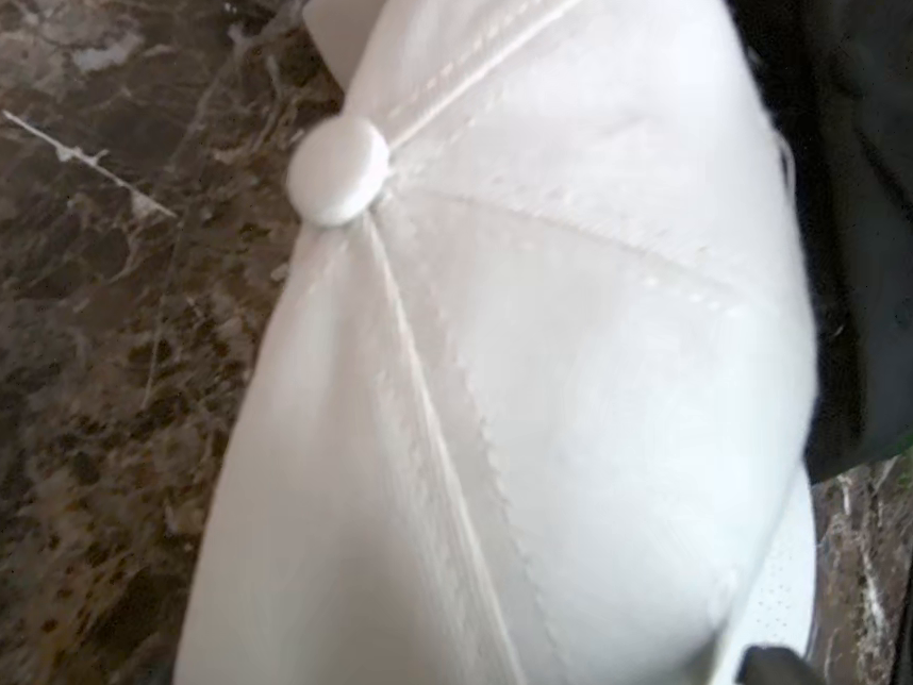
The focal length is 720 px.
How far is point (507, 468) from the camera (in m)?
0.080
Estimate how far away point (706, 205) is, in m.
0.097
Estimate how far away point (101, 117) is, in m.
0.148
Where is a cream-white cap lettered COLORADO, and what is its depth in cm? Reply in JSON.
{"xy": [514, 448], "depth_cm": 8.1}
